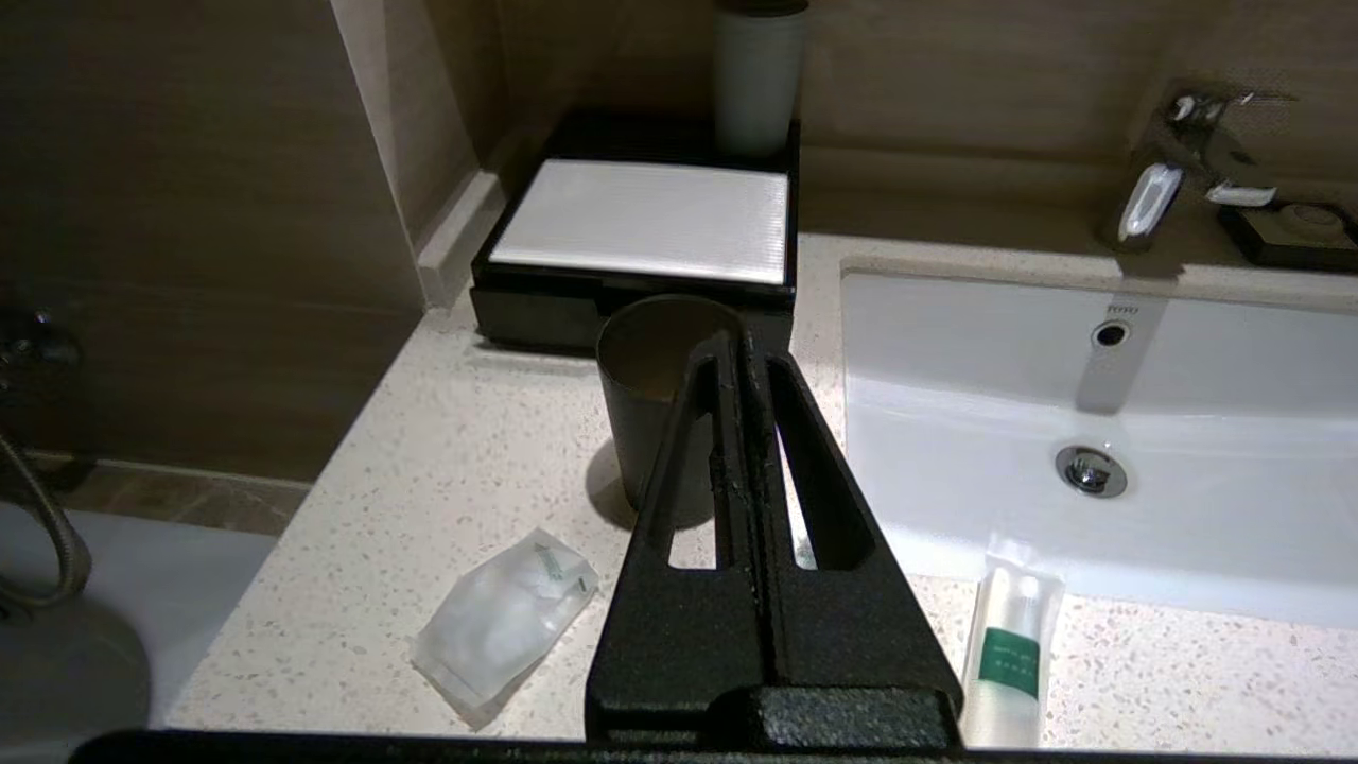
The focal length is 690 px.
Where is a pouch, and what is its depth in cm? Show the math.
Pixel: (504, 626)
Opposite edges: (440, 692), (564, 544)
Apparent size = √((564 - 440)² + (692 - 544)²) = 193 px
True size ≈ 8.9 cm
Distance from the camera = focal length × true size / apparent size = 690 × 8.9 / 193 = 31.8 cm
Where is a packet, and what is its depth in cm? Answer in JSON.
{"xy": [1007, 658], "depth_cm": 31.5}
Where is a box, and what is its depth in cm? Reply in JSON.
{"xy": [637, 222], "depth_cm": 48.2}
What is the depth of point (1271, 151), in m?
0.57
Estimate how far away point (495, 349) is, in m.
0.49
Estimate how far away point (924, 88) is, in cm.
58.0
